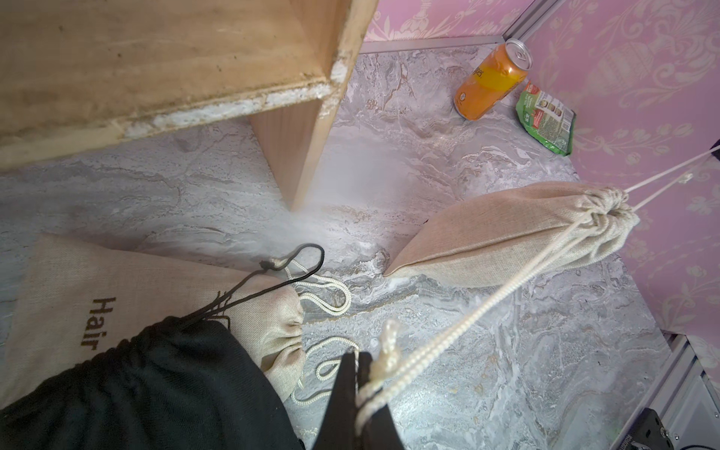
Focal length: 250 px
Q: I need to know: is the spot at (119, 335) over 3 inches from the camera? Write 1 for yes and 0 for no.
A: 1
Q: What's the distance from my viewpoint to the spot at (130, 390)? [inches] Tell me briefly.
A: Maybe 5.1 inches.
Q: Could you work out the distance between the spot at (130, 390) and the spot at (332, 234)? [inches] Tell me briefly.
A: The distance is about 9.1 inches.
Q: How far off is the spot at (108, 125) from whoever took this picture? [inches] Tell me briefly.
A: It's roughly 3.6 inches from the lens.
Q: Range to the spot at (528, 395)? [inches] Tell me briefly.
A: It's 14.6 inches away.
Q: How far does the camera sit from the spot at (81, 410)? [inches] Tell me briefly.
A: Estimated at 4.6 inches.
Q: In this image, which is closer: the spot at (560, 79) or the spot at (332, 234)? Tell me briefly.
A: The spot at (332, 234) is closer to the camera.
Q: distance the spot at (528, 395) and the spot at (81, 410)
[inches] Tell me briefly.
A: Estimated: 19.0 inches.
